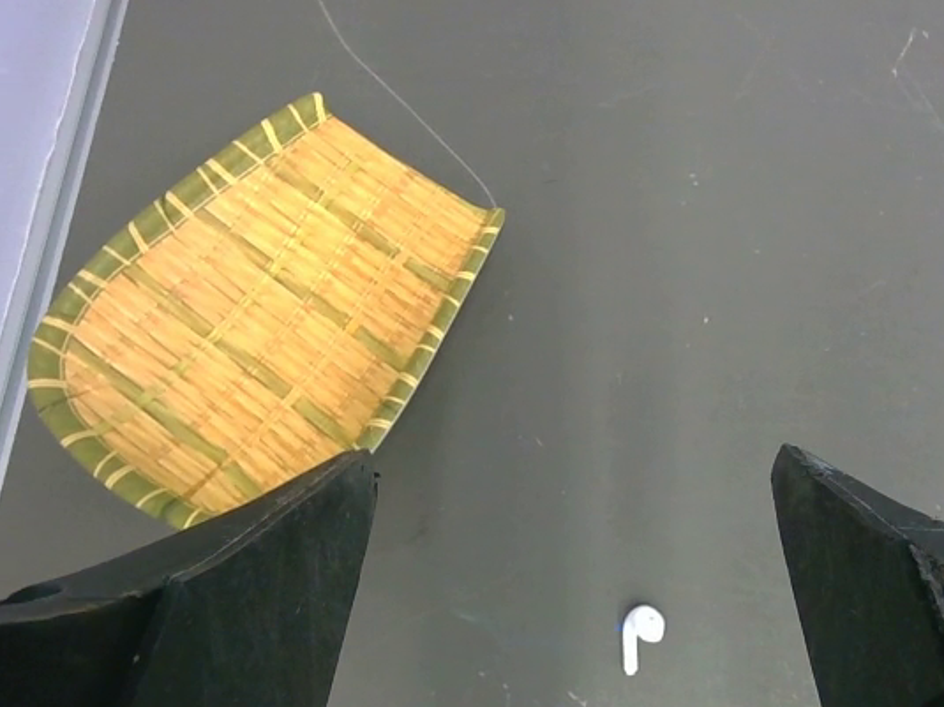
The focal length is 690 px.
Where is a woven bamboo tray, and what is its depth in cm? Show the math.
Position in the image: (249, 337)
Opposite edges: (134, 504), (364, 139)
Size in the image = √((364 - 134)² + (504 - 139)²) = 431 px
True size ≈ 20.9 cm
Distance from the camera = focal length · true size / size in the image = 690 · 20.9 / 431 = 33.5 cm
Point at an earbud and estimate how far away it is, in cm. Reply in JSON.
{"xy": [646, 625], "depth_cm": 32.3}
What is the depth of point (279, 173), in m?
0.36
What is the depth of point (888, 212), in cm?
39.7
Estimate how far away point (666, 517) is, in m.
0.34
